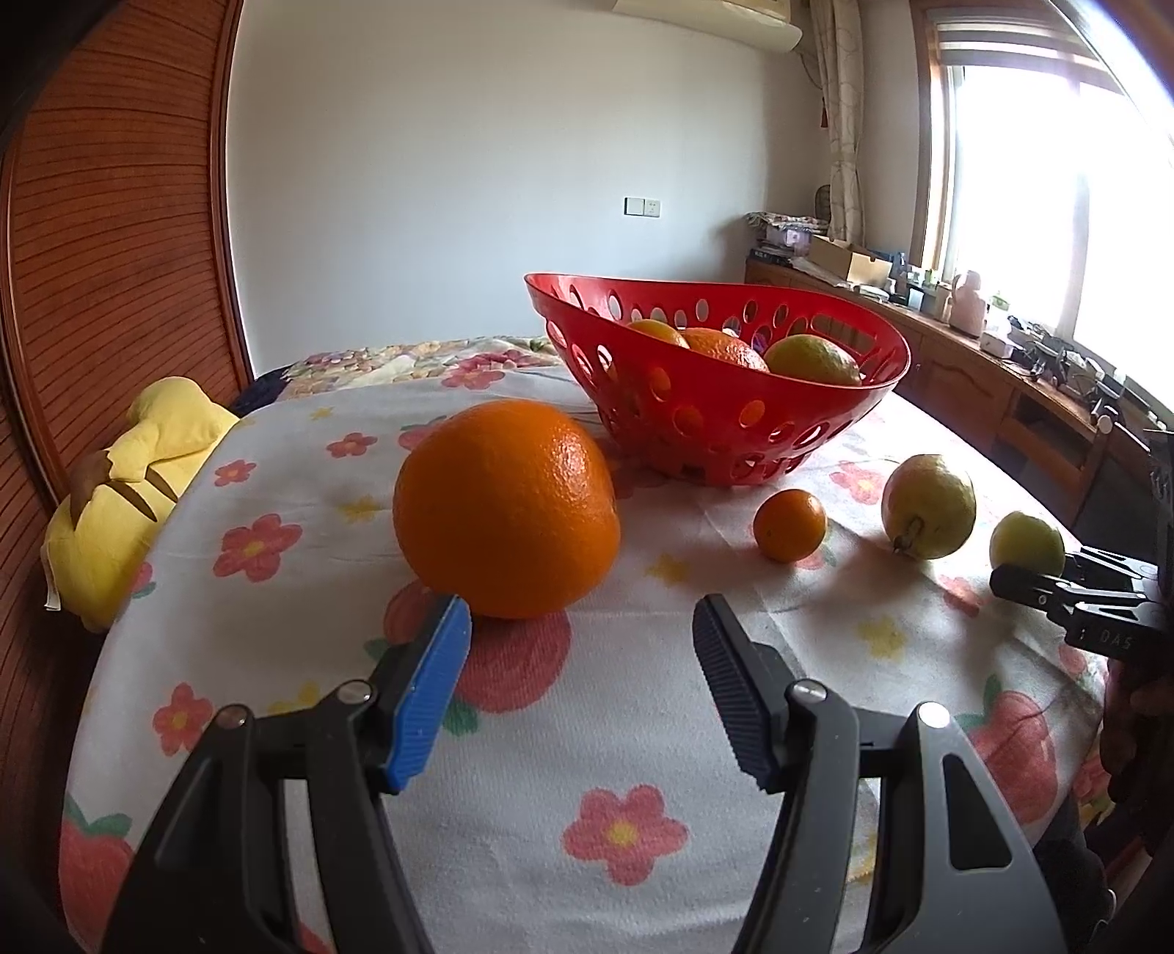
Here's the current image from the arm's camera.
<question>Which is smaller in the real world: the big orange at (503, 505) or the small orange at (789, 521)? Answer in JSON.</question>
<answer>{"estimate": "small orange"}</answer>
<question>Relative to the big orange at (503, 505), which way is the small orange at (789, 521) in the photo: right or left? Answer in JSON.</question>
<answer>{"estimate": "right"}</answer>
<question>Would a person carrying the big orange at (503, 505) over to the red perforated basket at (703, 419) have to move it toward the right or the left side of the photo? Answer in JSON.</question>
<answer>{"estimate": "right"}</answer>
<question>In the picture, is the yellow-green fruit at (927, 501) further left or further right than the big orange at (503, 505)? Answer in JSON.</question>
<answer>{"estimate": "right"}</answer>
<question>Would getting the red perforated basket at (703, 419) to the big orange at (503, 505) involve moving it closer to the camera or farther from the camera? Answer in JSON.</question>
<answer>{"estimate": "closer"}</answer>
